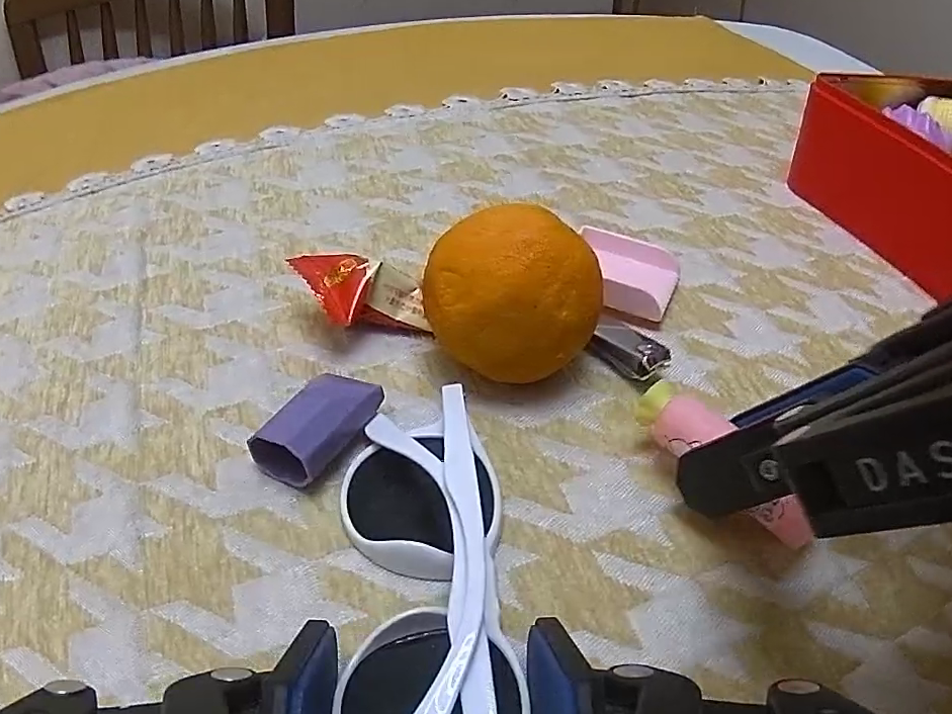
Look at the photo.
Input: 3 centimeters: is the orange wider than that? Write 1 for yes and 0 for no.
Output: 1
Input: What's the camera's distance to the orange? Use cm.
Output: 20.2
